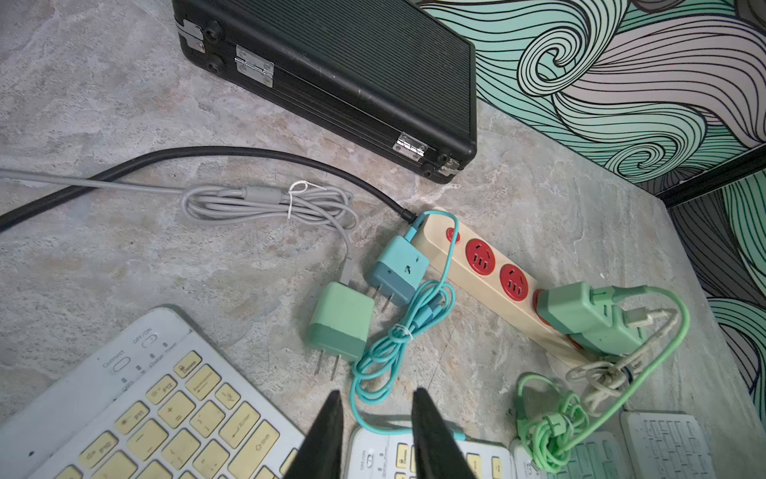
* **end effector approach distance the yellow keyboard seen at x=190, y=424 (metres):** 0.04
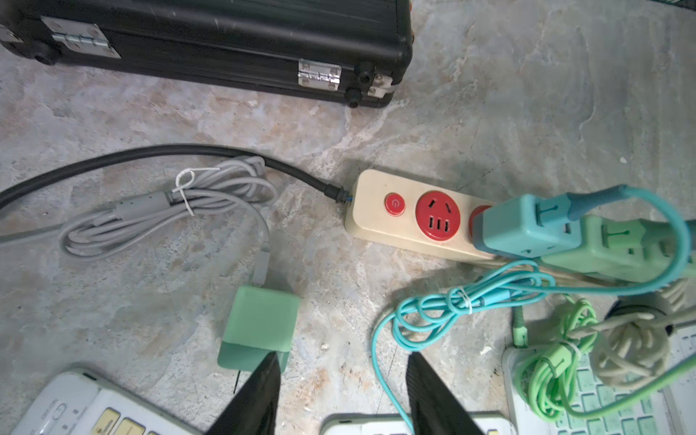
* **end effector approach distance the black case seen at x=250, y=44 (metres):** 0.14
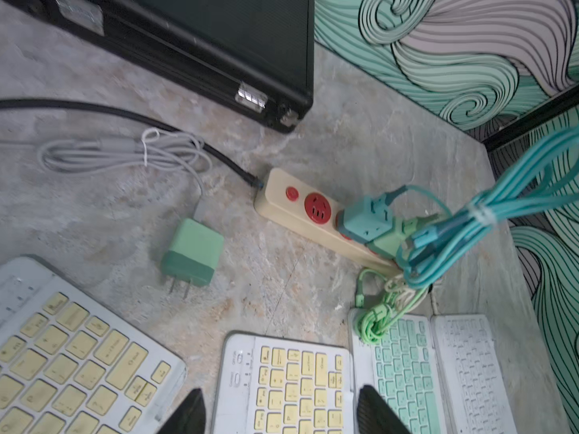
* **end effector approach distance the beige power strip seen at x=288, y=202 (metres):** 0.22
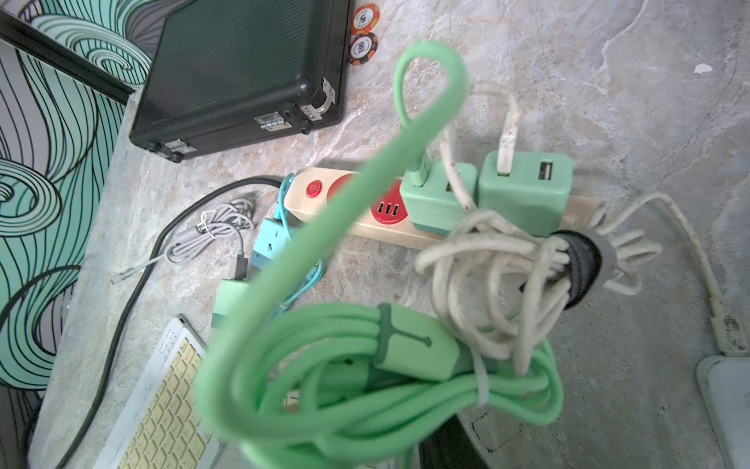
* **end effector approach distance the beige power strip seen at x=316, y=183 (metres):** 0.17
